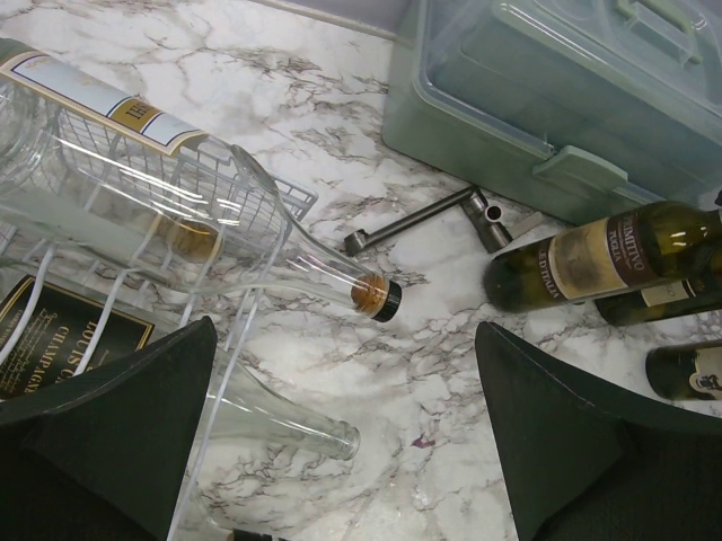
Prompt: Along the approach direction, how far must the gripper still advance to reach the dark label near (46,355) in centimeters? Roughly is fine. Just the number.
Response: 5

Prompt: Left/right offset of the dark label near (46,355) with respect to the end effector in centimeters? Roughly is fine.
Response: left by 18

